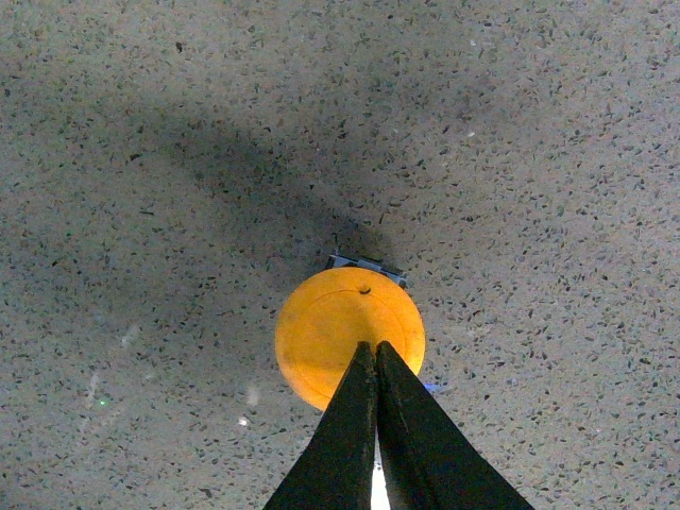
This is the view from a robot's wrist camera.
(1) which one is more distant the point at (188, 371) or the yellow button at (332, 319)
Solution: The point at (188, 371)
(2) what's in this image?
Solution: A round orange disc sits on a dark base on a speckled grey surface, with a dark pointed gripper tip reaching over it from the bottom edge.
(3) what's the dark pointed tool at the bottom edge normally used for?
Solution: It looks like a gripper's fingertips, normally used for grasping or pressing things.
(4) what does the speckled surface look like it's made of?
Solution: Stone or concrete
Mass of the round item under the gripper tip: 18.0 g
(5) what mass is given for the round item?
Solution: 18.0 g
